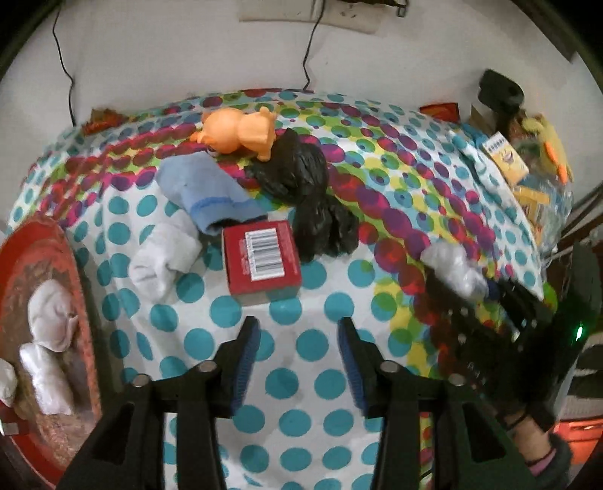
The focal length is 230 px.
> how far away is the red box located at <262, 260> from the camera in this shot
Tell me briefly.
The red box located at <262, 260> appears at a camera distance of 13.6 cm.
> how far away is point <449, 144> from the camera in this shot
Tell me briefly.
Point <449, 144> appears at a camera distance of 27.4 cm.
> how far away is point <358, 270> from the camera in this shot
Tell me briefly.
Point <358, 270> appears at a camera distance of 18.8 cm.
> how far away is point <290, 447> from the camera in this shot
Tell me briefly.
Point <290, 447> appears at a camera distance of 13.3 cm.
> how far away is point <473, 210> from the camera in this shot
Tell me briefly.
Point <473, 210> appears at a camera distance of 22.9 cm.
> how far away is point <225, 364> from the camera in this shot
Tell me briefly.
Point <225, 364> appears at a camera distance of 7.9 cm.
